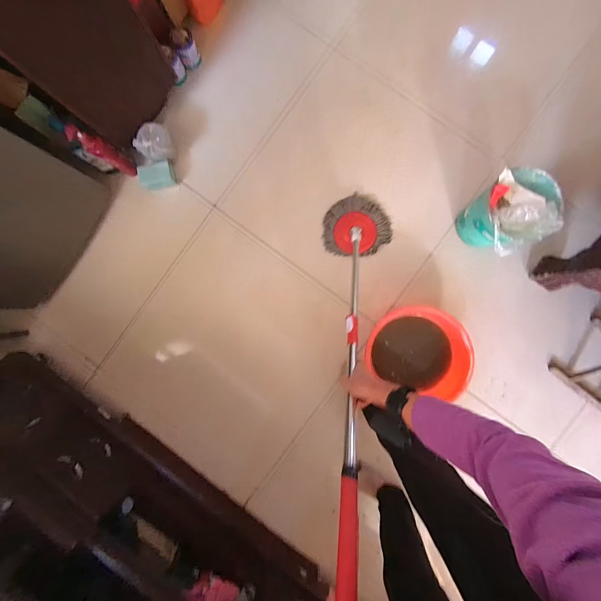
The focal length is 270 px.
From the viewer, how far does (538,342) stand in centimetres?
106.4

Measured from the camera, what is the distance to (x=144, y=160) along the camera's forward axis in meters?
1.10

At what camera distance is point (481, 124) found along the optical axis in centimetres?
108.4

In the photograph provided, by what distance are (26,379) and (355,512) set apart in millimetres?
1357

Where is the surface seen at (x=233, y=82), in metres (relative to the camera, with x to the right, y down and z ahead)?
(-0.273, -0.881, 1.093)

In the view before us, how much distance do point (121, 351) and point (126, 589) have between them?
78.1 centimetres

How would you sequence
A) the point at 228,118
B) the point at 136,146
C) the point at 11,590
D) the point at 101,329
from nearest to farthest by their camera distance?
the point at 11,590 → the point at 136,146 → the point at 228,118 → the point at 101,329

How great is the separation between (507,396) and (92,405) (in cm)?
164.4

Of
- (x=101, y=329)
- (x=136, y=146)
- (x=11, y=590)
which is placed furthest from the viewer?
(x=101, y=329)

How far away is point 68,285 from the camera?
1221 millimetres

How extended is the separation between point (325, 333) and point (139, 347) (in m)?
0.89

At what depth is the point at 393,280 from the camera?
107.7cm

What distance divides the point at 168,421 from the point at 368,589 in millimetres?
1031

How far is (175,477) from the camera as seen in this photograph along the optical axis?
1132 millimetres

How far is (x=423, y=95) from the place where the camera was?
3.659 ft

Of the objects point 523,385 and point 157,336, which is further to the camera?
point 157,336

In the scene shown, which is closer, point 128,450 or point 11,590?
point 11,590

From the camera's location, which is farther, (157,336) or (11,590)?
(157,336)

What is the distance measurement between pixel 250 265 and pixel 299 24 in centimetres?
100.7

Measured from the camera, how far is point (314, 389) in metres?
1.43

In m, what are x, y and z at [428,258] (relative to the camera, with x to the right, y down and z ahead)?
(0.500, -0.162, 1.052)

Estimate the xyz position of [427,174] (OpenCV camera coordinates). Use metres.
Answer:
(0.523, -0.522, 1.117)

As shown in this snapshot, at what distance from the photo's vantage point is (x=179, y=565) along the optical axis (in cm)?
94.5
